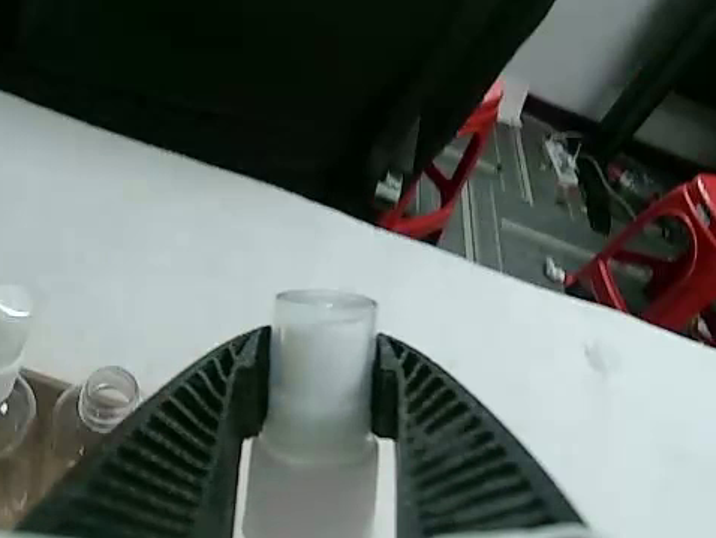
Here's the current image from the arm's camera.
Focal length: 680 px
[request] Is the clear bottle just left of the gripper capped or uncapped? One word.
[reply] Uncapped
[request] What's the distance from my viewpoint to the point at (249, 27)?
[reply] The point at (249, 27) sits about 576 mm away.
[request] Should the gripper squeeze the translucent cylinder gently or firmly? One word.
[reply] Gently
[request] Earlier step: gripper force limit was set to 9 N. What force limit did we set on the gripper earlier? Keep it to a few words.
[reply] It was 9 N.
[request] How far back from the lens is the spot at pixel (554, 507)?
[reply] Maybe 89 mm.
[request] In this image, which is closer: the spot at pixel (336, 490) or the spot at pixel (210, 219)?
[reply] That would be the spot at pixel (336, 490).
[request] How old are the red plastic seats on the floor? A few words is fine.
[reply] Can't tell from the photo.
